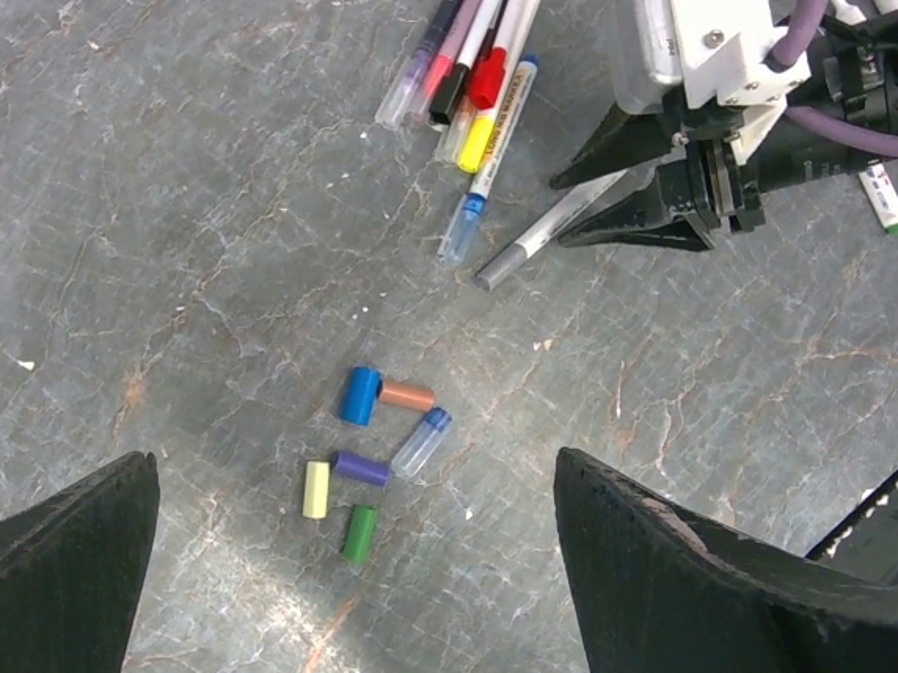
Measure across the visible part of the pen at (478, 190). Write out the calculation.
True size: about 13.1 cm
Endpoints: (447, 263), (535, 59)
Size in pixels = sqrt((535 - 447)^2 + (263 - 59)^2) = 222 px
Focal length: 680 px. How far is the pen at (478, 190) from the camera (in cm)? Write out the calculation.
Depth = focal length * true size / size in pixels = 680 * 13.1 / 222 = 40.1 cm
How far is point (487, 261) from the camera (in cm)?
39.9
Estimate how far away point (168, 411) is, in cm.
37.0
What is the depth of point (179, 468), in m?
0.370
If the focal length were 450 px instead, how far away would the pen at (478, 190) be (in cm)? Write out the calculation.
Depth = focal length * true size / size in pixels = 450 * 13.1 / 222 = 26.6 cm
